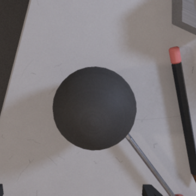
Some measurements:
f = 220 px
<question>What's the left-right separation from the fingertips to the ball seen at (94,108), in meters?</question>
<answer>0.012 m right to line up with the ball seen at (94,108).</answer>
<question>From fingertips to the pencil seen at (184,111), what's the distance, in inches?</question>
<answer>4.3 in, roughly.</answer>
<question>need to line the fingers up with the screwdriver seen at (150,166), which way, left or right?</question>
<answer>The answer is right.</answer>
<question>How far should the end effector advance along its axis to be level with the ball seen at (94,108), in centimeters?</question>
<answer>Still 2.2 cm.</answer>
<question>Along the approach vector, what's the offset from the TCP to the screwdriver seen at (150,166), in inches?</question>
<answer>2.5 in from the fingertips.</answer>
